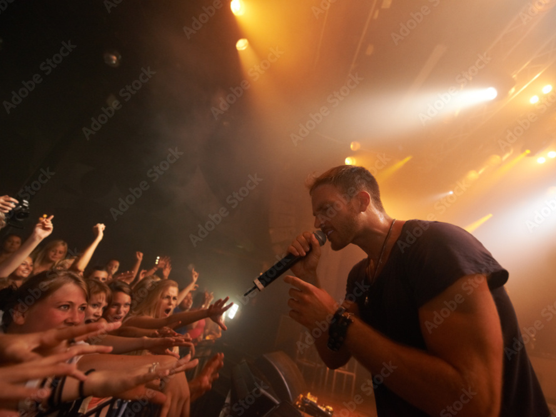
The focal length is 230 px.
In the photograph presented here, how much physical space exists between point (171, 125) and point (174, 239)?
3.79m

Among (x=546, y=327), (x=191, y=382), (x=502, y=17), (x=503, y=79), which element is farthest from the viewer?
(x=546, y=327)

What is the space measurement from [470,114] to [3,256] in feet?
33.8

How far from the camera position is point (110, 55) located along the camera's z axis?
5.05m

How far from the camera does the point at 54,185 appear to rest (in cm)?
593

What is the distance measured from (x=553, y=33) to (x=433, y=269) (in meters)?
6.15

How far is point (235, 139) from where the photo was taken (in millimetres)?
7800

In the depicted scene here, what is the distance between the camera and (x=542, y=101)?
16.6ft

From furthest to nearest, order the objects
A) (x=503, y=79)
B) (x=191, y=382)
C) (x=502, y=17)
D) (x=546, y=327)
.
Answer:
(x=546, y=327)
(x=503, y=79)
(x=502, y=17)
(x=191, y=382)

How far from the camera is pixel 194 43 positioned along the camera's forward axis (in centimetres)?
522

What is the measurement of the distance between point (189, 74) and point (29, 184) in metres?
4.54

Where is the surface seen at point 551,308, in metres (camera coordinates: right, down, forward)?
(9.30, 3.39, 7.60)

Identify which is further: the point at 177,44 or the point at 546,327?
the point at 546,327

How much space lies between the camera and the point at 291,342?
25.7 ft

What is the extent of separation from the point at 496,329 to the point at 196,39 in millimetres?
6552

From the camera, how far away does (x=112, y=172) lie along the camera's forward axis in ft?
22.5

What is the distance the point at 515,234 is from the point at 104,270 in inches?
513

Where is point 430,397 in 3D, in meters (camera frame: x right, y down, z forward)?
(0.59, 0.73, 0.88)

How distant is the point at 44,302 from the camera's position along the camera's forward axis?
172 centimetres

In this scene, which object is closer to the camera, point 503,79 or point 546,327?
point 503,79

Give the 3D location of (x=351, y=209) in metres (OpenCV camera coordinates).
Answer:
(0.53, 0.01, 1.65)

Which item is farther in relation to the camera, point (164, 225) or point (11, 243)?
point (164, 225)

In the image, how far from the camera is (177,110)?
6.78 meters
